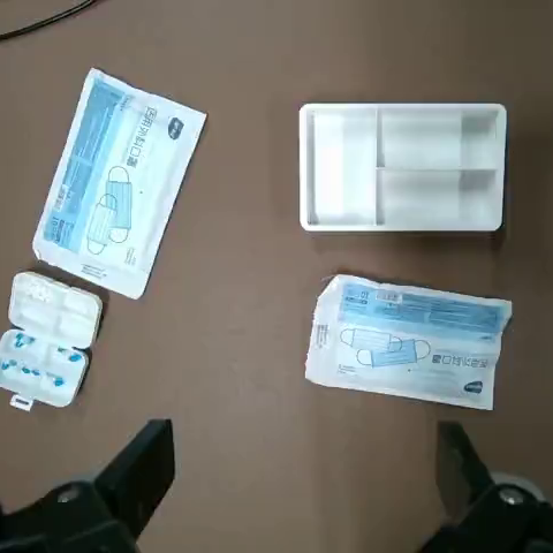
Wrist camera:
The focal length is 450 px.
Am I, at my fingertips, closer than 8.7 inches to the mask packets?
no
